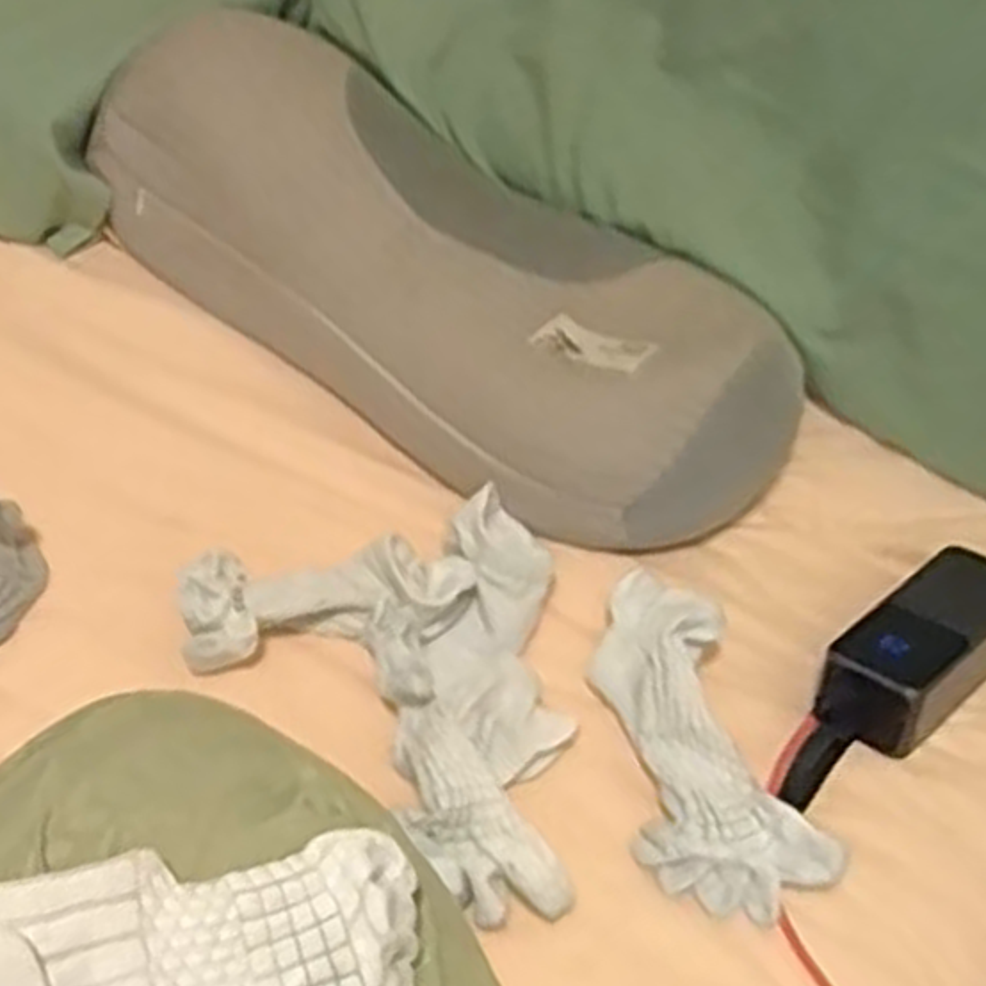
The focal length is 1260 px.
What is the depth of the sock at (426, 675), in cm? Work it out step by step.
Opposite edges: (487, 484), (490, 930)
Actual span ≈ 22.2 cm
Span in the image = √((490 - 487)² + (930 - 484)²) = 446 px
Distance = focal length × actual span / span in the image = 1260 × 22.2 / 446 = 62.7 cm
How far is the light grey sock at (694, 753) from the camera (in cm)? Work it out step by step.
Opposite edges: (607, 601), (774, 922)
Actual span ≈ 17.9 cm
Span in the image = √((774 - 607)² + (922 - 601)²) = 362 px
Distance = focal length × actual span / span in the image = 1260 × 17.9 / 362 = 62.3 cm
